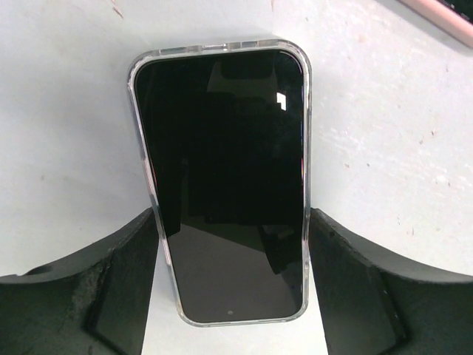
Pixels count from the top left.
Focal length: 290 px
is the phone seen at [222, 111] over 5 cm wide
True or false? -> True.
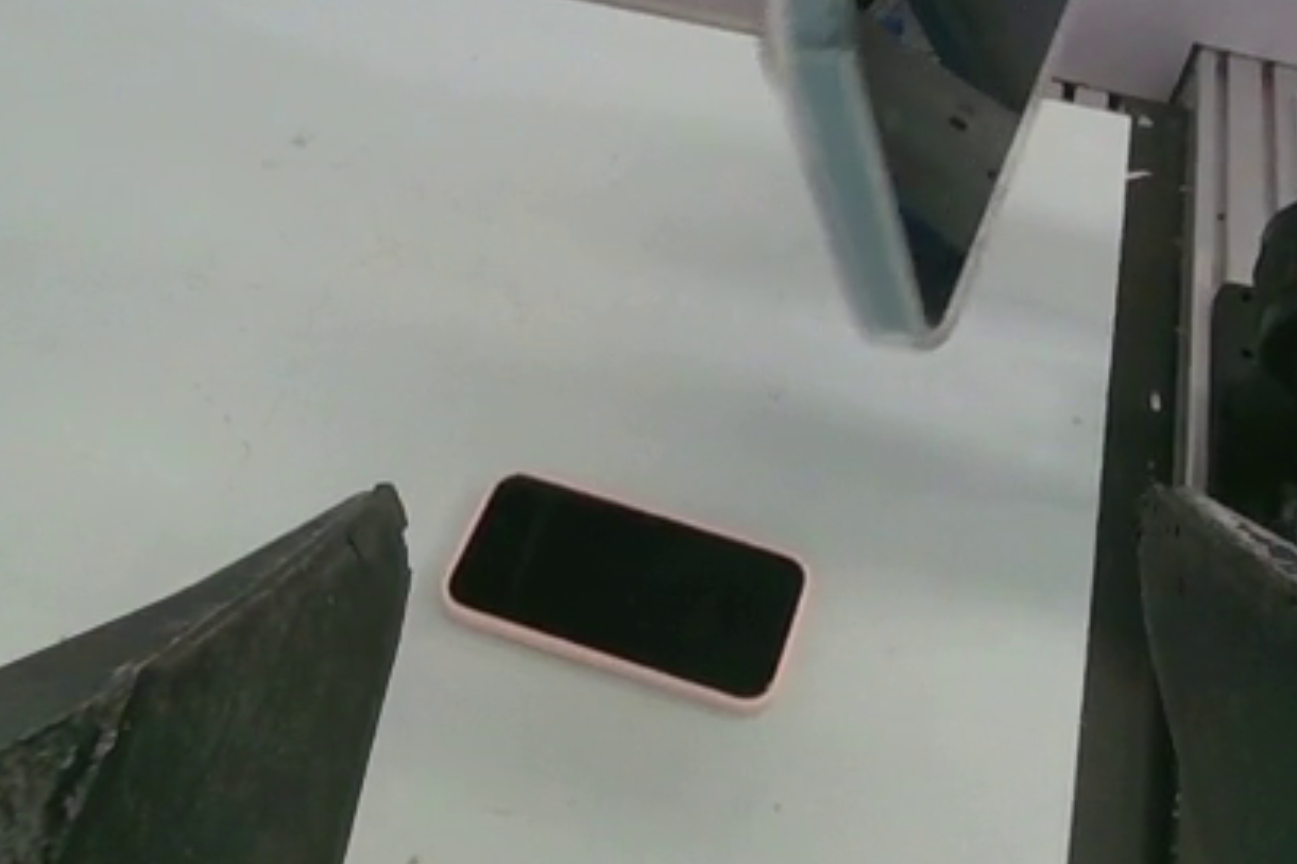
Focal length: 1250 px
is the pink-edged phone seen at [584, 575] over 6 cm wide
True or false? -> True.
